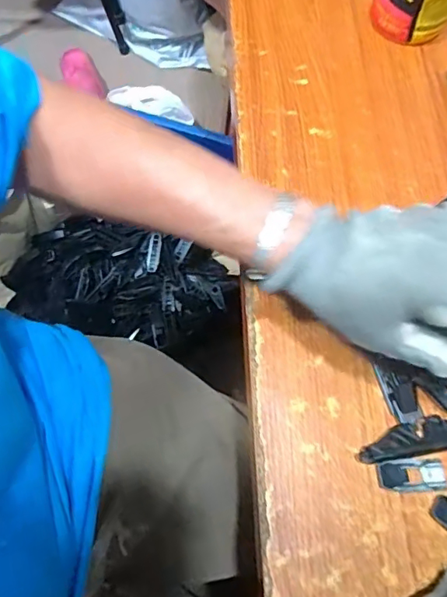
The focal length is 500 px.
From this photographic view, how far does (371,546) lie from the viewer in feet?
1.088

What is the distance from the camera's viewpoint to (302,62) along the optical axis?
45.8 cm

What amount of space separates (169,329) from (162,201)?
21.87 inches

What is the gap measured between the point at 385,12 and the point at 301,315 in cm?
30.4

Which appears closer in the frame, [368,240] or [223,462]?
[368,240]

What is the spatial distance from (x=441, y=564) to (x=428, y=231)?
0.662 feet

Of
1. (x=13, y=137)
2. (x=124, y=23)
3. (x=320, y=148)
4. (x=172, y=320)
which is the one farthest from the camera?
(x=124, y=23)

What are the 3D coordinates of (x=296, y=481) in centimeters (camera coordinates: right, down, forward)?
(4.6, 11.6, 34.0)

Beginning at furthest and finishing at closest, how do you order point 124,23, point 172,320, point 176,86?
1. point 176,86
2. point 124,23
3. point 172,320

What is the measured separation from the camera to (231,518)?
44.1cm

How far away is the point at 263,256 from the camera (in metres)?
0.304

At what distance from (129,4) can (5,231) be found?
25.30 inches

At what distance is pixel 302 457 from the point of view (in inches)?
13.55

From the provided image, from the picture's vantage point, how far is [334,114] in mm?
440

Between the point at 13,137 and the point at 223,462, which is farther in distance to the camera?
the point at 223,462

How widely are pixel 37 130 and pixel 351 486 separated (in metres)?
0.298

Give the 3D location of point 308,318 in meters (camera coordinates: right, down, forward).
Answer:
(0.062, 0.014, 0.379)

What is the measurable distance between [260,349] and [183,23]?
0.992 meters

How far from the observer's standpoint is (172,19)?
1.079 metres

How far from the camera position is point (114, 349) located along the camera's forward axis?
0.467 meters

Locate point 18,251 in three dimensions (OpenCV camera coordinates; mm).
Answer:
(-374, -87, 873)

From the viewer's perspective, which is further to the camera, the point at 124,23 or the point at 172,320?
the point at 124,23

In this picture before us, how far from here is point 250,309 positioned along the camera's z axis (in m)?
0.374
